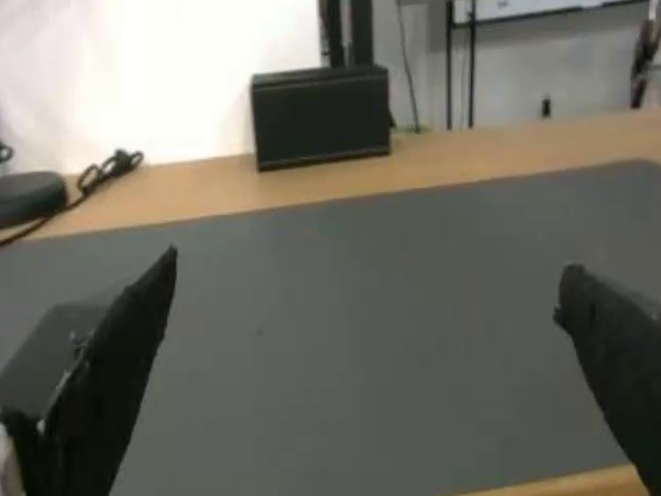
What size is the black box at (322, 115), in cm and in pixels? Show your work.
Real span: about 19.4 cm
Edge pixels: (254, 122), (389, 109)
Apparent span = sqrt((389 - 254)^2 + (122 - 109)^2) = 136 px
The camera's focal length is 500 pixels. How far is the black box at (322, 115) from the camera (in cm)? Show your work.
Distance = focal length * real span / apparent span = 500 * 19.4 / 136 = 71.3 cm
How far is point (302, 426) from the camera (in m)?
0.296
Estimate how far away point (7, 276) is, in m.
0.499
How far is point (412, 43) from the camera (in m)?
2.866
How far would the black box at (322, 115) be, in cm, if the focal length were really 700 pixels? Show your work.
Distance = focal length * real span / apparent span = 700 * 19.4 / 136 = 99.9 cm
